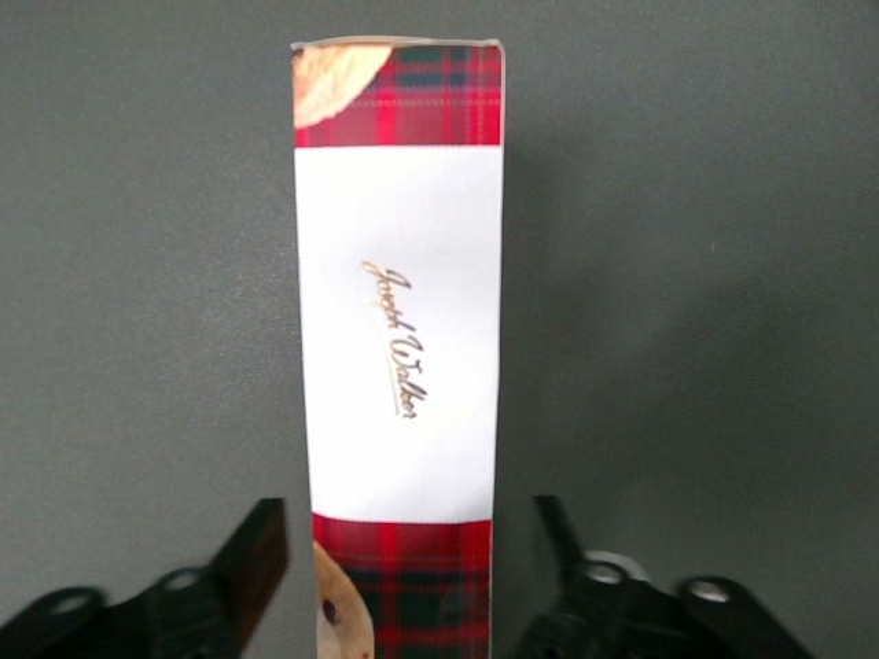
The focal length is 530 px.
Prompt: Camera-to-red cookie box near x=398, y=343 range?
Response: 10.2 cm, roughly.

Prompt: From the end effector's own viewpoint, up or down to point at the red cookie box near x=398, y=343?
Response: Up.

